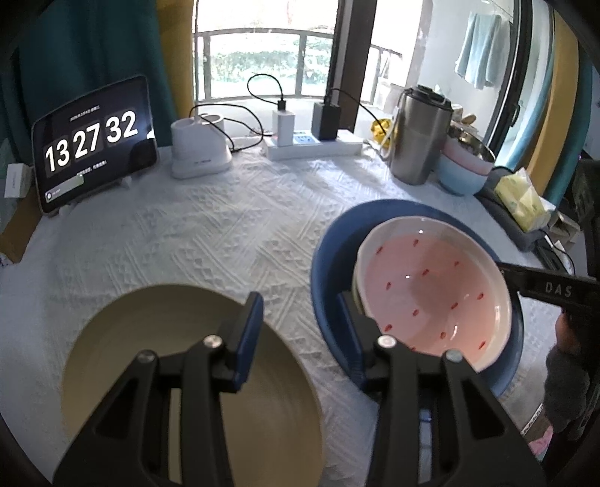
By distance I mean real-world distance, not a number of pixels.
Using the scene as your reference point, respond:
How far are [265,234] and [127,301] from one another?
0.157 m

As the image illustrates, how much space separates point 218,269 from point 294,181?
0.586ft

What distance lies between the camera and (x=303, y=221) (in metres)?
0.269

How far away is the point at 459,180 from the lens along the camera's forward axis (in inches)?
12.56

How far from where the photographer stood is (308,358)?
0.163m

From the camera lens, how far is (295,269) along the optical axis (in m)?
0.221

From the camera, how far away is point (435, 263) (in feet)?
0.536

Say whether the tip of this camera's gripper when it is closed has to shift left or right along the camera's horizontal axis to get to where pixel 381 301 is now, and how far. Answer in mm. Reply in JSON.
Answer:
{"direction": "right", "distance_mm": 64}

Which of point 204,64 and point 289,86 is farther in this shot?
point 289,86

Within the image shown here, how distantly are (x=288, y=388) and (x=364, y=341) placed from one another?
2.74 inches

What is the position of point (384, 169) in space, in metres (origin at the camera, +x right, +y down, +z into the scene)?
(0.158, -0.132, 0.388)

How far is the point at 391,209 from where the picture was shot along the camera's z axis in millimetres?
173

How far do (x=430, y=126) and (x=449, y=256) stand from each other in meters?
0.236

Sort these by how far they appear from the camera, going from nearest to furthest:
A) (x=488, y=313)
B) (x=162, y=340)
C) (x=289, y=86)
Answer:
1. (x=488, y=313)
2. (x=162, y=340)
3. (x=289, y=86)

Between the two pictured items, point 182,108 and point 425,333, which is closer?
point 425,333

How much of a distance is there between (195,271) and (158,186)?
0.178m

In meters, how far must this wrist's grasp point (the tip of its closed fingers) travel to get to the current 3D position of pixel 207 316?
0.071

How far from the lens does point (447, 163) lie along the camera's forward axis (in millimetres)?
318

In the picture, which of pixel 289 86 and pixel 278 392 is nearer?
pixel 278 392

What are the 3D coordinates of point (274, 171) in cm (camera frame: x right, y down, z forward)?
(-3.7, -10.8, 34.1)

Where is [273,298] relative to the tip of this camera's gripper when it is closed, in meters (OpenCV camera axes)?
(-0.022, 0.015, 0.067)

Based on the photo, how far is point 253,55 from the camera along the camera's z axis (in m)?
1.353

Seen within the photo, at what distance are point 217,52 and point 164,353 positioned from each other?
6.427ft

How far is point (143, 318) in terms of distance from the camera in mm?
143

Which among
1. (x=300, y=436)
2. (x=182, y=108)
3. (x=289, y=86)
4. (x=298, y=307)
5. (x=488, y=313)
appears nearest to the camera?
(x=300, y=436)

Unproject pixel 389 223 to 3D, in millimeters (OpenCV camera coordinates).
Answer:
(63, -13, 152)

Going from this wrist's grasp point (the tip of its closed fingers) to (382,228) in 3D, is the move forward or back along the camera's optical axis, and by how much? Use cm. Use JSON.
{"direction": "forward", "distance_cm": 2.1}
